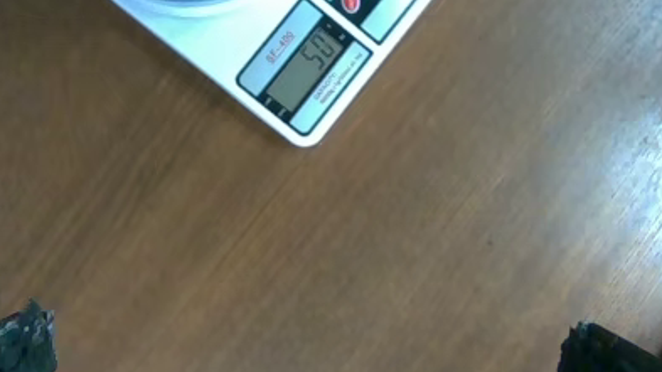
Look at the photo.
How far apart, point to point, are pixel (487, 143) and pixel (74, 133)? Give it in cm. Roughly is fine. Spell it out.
Twenty-six centimetres

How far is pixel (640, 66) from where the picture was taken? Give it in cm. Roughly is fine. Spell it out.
Thirty-six centimetres

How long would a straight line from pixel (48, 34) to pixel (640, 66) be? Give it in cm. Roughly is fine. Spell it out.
Thirty-eight centimetres

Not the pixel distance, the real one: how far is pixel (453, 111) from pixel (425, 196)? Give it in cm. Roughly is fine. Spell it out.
Six centimetres

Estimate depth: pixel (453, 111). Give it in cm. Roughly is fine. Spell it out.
Thirty-five centimetres

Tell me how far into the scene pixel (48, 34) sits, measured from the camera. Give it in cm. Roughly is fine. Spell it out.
Thirty-four centimetres

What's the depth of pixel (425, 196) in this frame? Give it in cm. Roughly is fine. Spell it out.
Thirty-five centimetres

